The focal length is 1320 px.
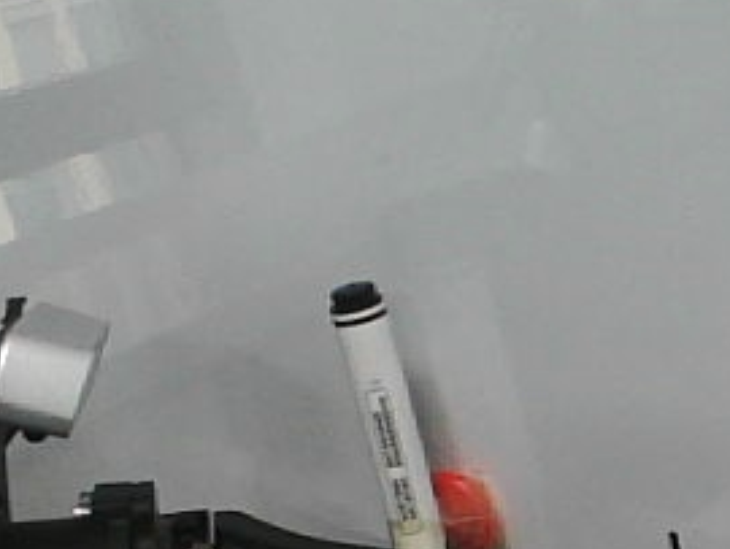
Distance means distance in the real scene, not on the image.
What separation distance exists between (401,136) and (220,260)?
0.387 ft

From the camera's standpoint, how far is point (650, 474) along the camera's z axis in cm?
33.3

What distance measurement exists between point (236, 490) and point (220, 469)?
11mm

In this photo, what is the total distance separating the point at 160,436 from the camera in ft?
1.79

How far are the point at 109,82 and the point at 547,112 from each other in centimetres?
20.7

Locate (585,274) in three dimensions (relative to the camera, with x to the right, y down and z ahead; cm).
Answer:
(5.5, 0.0, 32.6)

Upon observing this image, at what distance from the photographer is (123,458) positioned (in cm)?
58.1

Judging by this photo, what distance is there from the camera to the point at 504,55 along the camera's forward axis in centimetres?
32.2

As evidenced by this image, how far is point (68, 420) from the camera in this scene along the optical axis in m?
0.34

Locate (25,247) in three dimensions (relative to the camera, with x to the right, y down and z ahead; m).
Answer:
(-0.141, -0.011, 0.579)

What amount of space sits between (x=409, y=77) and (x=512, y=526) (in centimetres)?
13.4

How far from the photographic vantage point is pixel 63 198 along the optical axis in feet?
1.76

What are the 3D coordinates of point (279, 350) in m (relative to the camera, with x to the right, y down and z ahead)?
(-0.028, 0.026, 0.451)

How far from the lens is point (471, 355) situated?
373 millimetres

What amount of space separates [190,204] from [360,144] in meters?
0.10

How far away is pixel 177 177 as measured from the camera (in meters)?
0.46

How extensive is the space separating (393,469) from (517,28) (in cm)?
12.8

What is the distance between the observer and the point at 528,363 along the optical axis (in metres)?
0.35
